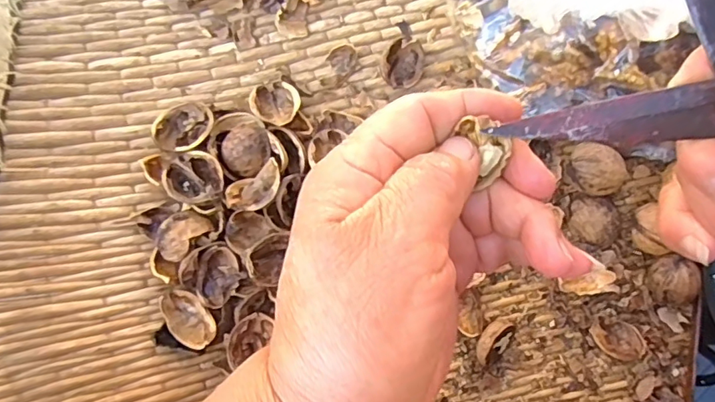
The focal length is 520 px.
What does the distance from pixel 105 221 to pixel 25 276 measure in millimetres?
46

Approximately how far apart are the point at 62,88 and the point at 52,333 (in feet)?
0.470

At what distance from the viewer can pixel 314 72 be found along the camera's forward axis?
0.350 m

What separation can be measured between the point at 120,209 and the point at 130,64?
3.76 inches

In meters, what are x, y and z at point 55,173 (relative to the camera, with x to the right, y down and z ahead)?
(-0.166, -0.015, 0.304)

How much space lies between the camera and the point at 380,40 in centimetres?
35.1

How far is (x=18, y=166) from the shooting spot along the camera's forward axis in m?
0.298

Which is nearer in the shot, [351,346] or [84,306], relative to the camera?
[351,346]

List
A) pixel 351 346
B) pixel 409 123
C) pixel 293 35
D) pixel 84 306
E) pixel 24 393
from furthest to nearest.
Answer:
pixel 293 35, pixel 84 306, pixel 24 393, pixel 409 123, pixel 351 346

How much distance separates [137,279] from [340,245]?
0.200m

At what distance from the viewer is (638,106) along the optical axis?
16.5 centimetres

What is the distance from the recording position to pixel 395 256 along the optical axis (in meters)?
0.142

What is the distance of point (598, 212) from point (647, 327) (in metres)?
0.076

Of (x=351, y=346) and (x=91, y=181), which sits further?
(x=91, y=181)

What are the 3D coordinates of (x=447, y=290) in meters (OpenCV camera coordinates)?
(0.026, 0.026, 0.148)

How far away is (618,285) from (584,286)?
0.021m

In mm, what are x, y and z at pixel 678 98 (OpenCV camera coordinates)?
(104, -33, 162)

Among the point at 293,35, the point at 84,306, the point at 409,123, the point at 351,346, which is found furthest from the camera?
the point at 293,35

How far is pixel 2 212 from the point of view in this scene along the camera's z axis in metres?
0.284

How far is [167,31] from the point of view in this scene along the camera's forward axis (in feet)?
1.147

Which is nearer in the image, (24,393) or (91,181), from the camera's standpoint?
(24,393)

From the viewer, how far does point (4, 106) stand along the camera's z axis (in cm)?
30.6

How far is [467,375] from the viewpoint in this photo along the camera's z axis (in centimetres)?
31.2
